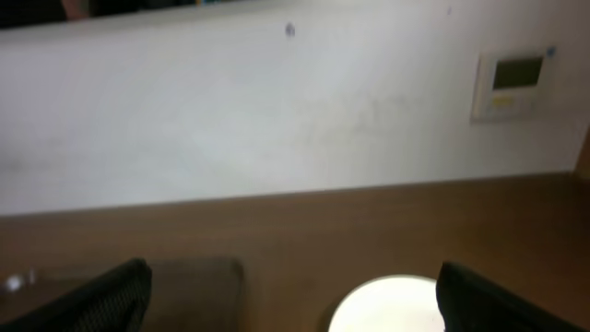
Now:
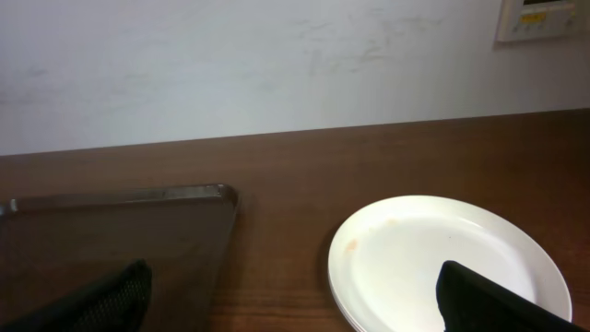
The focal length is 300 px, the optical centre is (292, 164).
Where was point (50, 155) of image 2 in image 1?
[62, 213]
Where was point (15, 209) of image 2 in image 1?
[33, 282]
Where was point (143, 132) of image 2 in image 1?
[151, 192]
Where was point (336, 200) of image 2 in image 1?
[332, 274]
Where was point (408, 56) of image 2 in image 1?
[396, 129]
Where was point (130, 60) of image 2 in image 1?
[143, 130]
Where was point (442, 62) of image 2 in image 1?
[427, 134]
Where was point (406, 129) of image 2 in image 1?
[395, 193]
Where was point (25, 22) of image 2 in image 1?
[50, 98]
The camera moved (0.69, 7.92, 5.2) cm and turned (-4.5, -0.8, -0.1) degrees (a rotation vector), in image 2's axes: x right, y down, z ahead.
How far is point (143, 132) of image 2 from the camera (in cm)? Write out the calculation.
Same point in image 1: (151, 192)
Lens distortion: small
Without the rotation = (151, 192) rotated by (4.5, 0.8, 0.1) degrees = (157, 168)
Parallax in y = 168 - 132 = 36 px
Pixels from centre = 168 - 164 = 4 px
Depth = (focal length × move down - pixels from centre × move ahead) / parallax = (300 × 7.92 - 4 × 5.2) / 36 = (2376 - 20.8) / 36 = 2355.2 / 36 = 65.4 cm
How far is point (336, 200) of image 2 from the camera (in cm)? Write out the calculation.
Same point in image 1: (332, 274)
Lens distortion: small
Without the rotation = (332, 274) rotated by (4.5, 0.8, 0.1) degrees = (335, 248)
Parallax in y = 248 - 200 = 48 px
Pixels from centre = 248 - 164 = 84 px
Depth = (focal length × move down - pixels from centre × move ahead) / parallax = (300 × 7.92 - 84 × 5.2) / 48 = (2376 - 436.8) / 48 = 1939.2 / 48 = 40.4 cm
